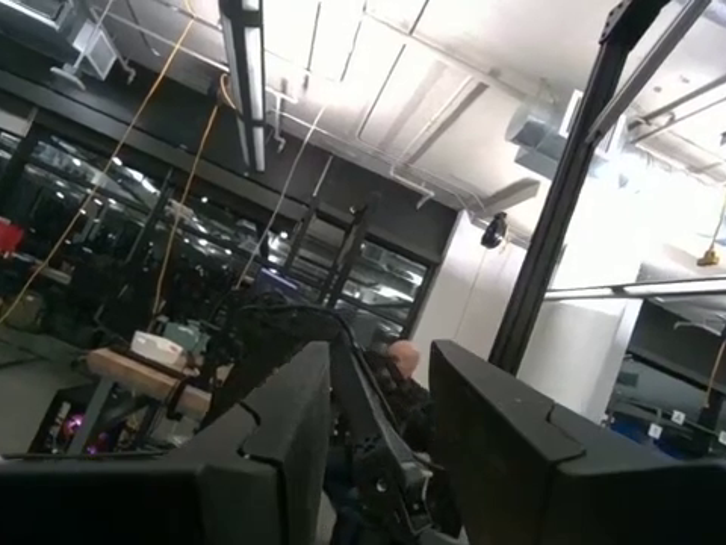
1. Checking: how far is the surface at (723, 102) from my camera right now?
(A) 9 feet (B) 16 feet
(A) 9 feet
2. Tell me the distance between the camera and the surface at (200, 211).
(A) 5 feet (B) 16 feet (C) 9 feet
(B) 16 feet
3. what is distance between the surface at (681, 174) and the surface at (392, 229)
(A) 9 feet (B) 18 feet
(A) 9 feet
